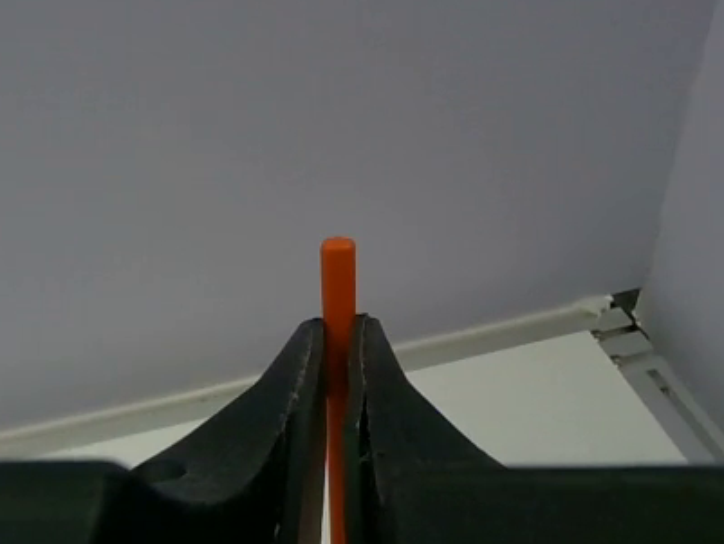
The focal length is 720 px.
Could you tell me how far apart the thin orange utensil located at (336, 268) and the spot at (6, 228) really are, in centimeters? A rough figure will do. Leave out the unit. 36
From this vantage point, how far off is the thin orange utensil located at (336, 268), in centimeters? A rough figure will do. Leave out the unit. 14
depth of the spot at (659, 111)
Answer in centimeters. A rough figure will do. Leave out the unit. 49
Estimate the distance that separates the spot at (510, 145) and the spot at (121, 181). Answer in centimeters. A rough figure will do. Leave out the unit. 25
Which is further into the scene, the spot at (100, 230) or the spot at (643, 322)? spot at (643, 322)
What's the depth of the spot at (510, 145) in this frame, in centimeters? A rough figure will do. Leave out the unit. 48
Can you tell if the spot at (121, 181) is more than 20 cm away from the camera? Yes.
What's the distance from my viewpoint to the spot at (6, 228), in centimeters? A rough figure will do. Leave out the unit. 43
